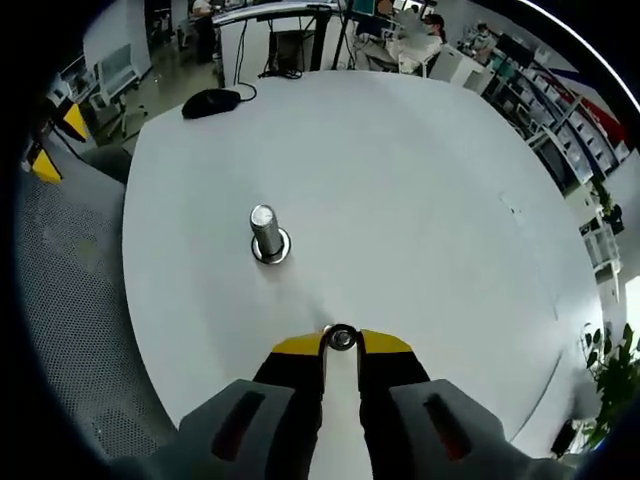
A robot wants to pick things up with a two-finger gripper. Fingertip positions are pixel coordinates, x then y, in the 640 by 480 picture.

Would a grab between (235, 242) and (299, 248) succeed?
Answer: Yes

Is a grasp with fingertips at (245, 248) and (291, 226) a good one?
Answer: Yes

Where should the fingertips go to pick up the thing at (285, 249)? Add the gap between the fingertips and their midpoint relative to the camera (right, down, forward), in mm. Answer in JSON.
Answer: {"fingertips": [[244, 245], [292, 229]], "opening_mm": 40, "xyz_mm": [-51, -1, 158]}

